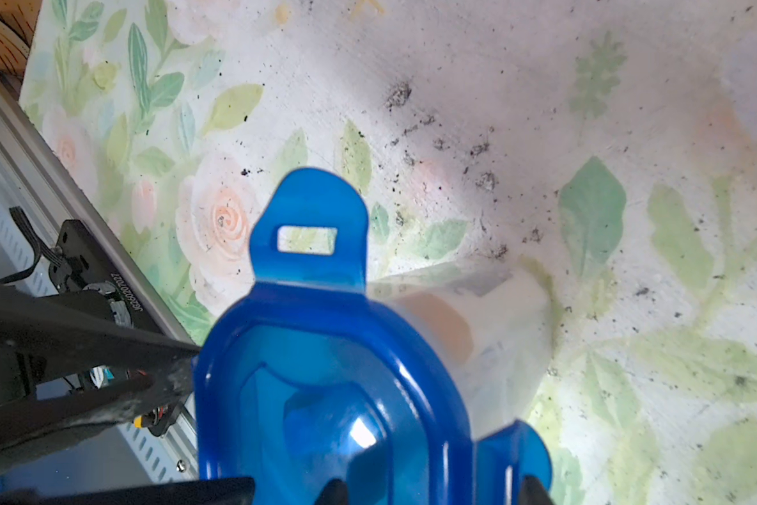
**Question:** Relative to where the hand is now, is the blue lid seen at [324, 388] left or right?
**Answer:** left

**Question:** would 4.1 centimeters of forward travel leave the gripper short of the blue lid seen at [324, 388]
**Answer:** No.

